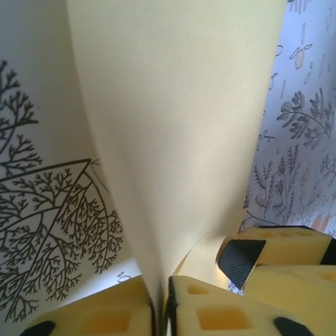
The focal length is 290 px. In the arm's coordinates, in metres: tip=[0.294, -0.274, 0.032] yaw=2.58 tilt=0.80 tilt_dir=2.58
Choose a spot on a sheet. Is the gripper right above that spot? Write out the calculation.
Sheet: pixel (179, 113)
Spot straight below the gripper: (129, 262)
Offset right in the picture ≈ 0.024 m
Offset up in the picture ≈ 0.050 m
Picture right, in the arm's axes = (cos(yaw), sin(yaw)) = (cos(2.58), sin(2.58)) = (-0.846, 0.533)
Picture up, in the arm's axes = (-sin(yaw), cos(yaw)) = (-0.533, -0.846)
Move = offset right × picture right + offset up × picture up = 0.024 × (-0.846, 0.533) + 0.050 × (-0.533, -0.846) = (-0.047, -0.030) m
Goal = tip + move = (0.294, -0.274) + (-0.047, -0.030) = (0.247, -0.304) m
Length of the move = √((-0.047)² + (-0.030)²) = 0.056 m
Lined up (within 0.02 m)? 0.056 ≥ 0.02, so no
